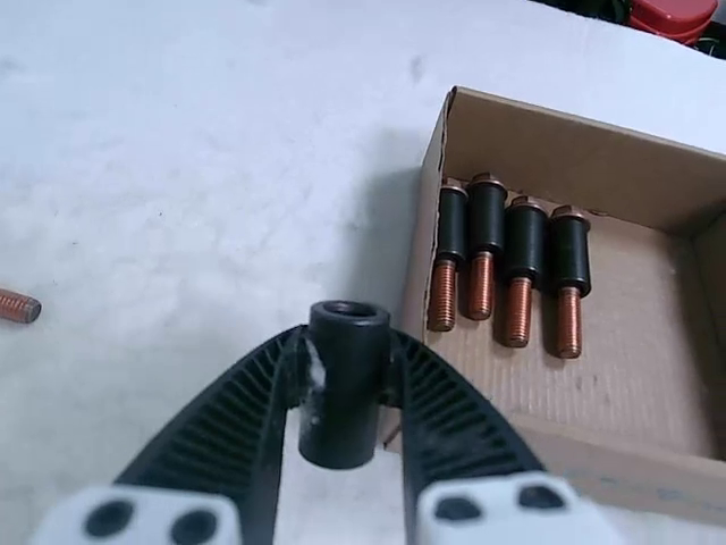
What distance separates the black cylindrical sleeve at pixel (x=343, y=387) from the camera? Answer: About 12 centimetres
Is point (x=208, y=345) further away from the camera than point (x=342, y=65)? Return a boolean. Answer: False
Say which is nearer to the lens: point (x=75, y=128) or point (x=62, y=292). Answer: Point (x=62, y=292)
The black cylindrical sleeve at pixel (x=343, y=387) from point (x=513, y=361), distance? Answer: About 11 centimetres
